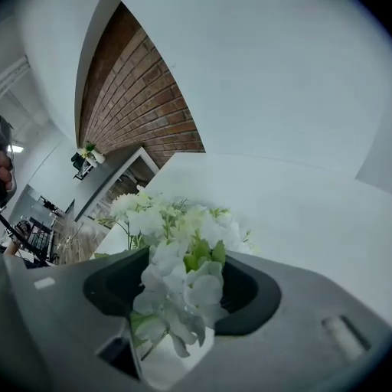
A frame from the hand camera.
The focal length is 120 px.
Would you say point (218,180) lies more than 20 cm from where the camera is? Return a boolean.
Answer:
True
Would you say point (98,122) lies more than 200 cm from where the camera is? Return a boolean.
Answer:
False
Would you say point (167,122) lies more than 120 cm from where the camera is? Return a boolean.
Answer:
False
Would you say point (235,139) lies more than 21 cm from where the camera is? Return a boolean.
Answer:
True
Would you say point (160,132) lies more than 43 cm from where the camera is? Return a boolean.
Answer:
True
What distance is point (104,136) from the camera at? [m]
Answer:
1.023 m.
